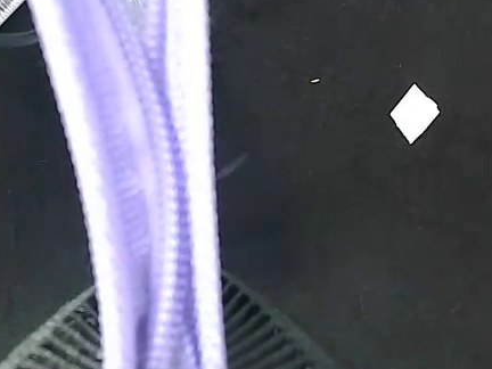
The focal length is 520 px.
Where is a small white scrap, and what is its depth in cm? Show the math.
Position in the image: (413, 114)
Edges: (398, 130), (428, 97)
Size in pixels = √((428 − 398)² + (130 − 97)²) = 45 px
True size ≈ 2.3 cm
Depth = focal length × true size / size in pixels = 520 × 2.3 / 45 = 26.6 cm
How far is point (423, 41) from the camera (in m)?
0.271
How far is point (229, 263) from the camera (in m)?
0.274
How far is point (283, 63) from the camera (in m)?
0.268
